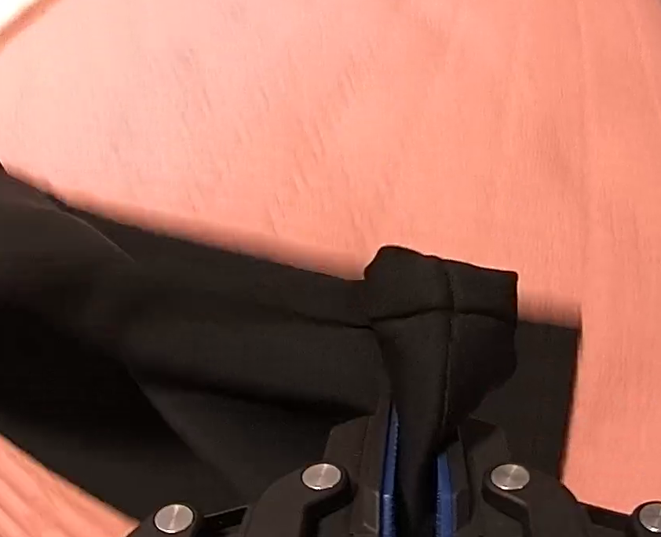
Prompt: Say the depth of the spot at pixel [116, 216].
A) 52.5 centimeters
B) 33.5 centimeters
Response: B

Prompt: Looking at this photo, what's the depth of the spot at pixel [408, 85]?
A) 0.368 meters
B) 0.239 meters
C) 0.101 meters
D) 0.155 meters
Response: A

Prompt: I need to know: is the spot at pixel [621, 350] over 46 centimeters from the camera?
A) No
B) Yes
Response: A

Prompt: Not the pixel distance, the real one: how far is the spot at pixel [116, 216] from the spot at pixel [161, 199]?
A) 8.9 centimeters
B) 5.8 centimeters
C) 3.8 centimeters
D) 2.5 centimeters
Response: C

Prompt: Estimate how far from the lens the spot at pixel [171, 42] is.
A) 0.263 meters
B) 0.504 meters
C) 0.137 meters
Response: B

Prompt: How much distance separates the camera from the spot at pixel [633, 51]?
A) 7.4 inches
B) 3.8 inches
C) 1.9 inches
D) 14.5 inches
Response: D

